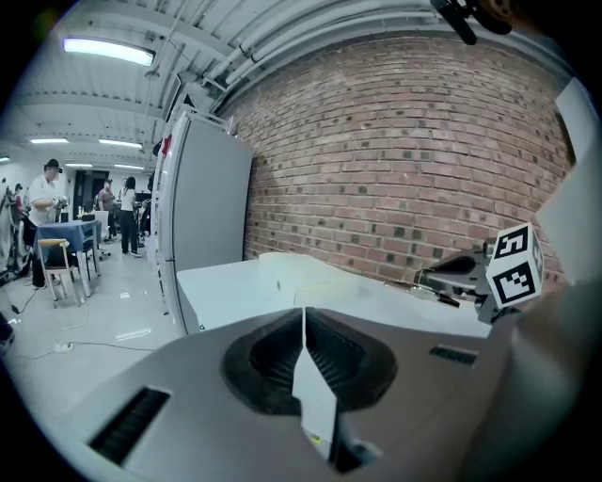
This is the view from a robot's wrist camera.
true distance the spot at x=219, y=277 to the spot at x=219, y=117 ... 240.5 cm
camera range to the spot at x=337, y=287 ... 38.2 cm
the spot at x=277, y=168/the spot at x=219, y=277 closer to camera ... the spot at x=219, y=277
the spot at x=255, y=321 depth value ... 7.9 cm
Euclidean distance the spot at x=255, y=321 to the spot at x=277, y=168 ... 102.1 cm
